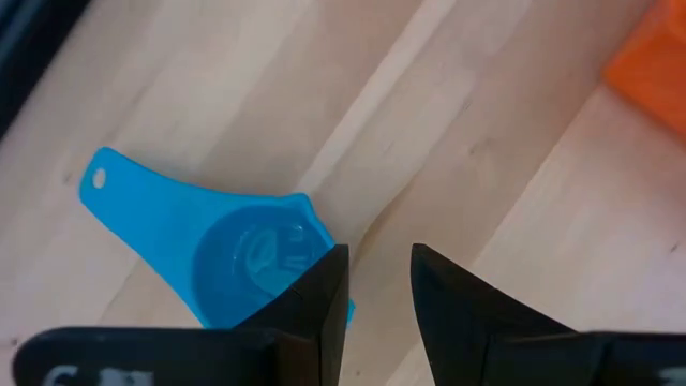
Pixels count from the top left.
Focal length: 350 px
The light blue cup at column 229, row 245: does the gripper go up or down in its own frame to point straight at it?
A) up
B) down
B
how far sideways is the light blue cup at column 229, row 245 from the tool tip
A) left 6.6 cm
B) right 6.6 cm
A
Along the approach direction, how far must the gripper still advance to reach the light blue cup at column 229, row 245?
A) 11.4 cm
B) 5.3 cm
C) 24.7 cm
B
